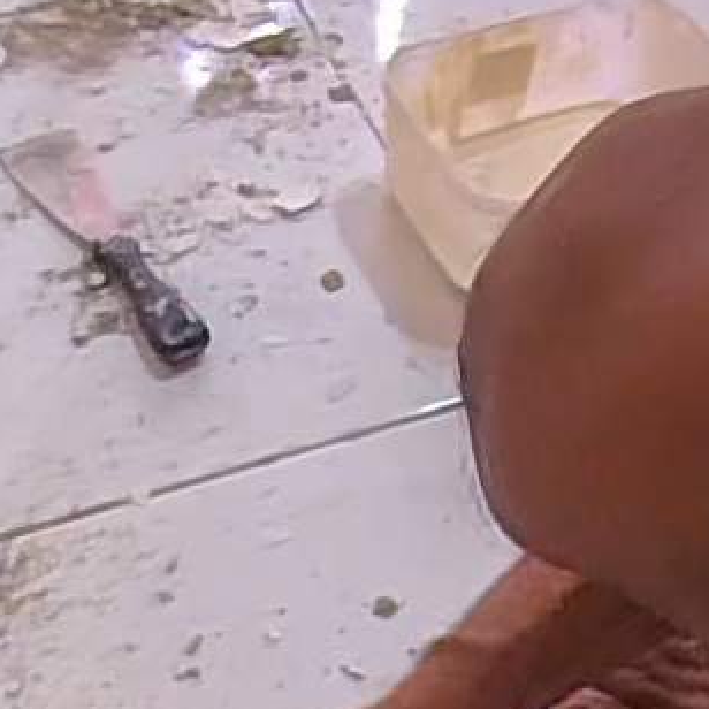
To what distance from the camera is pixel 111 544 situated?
627 millimetres

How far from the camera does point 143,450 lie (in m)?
0.66

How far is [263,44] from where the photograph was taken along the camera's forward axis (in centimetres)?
87.5

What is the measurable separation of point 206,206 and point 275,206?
41 millimetres

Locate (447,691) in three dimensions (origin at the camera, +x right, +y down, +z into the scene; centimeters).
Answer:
(3.0, 10.8, 42.4)

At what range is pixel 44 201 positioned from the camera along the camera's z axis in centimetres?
76.7

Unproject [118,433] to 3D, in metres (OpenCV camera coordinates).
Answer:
(-0.121, 0.041, 0.668)

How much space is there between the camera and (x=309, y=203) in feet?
2.57

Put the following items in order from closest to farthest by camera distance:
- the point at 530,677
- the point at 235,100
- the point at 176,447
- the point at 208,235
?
the point at 530,677 → the point at 176,447 → the point at 208,235 → the point at 235,100

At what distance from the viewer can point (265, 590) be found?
2.032ft

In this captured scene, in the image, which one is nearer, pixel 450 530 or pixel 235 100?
pixel 450 530

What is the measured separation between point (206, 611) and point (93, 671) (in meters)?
0.06

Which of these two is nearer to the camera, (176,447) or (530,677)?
(530,677)

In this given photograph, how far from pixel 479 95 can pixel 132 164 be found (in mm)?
217

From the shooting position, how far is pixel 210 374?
0.70 meters

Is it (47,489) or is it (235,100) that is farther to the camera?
(235,100)

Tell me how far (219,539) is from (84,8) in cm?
43.8

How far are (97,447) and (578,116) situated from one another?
1.260 ft

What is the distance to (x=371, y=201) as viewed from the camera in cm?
79.0

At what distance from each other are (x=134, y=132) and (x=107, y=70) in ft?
0.22

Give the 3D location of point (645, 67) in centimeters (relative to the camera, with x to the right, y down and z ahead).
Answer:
(18.7, -18.4, 84.0)

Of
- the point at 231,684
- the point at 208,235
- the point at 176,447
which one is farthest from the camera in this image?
the point at 208,235

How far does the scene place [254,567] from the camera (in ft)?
2.06
